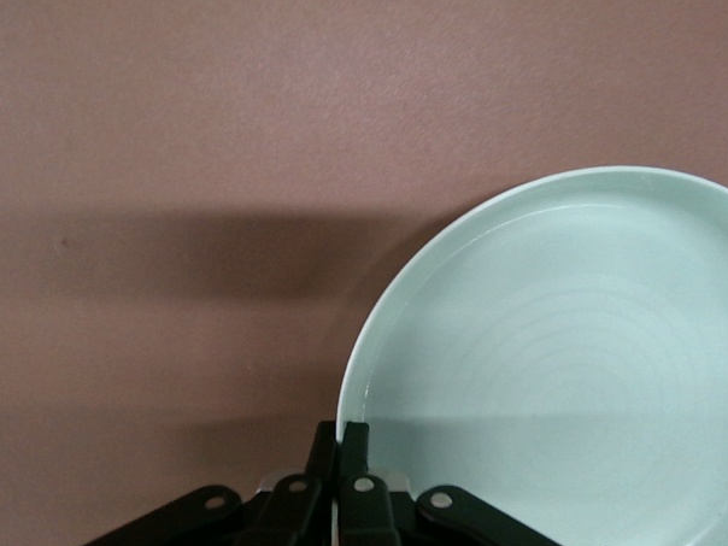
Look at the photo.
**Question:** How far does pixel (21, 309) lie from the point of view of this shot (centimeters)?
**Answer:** Approximately 15.7 cm

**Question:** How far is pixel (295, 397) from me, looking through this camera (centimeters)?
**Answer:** Approximately 16.8 cm

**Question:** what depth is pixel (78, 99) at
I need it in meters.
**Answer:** Approximately 0.144 m

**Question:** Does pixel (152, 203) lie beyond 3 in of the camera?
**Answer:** Yes

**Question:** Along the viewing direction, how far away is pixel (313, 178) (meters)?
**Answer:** Approximately 0.152 m

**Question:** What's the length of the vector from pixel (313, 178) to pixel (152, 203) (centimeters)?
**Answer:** Approximately 5.3 cm

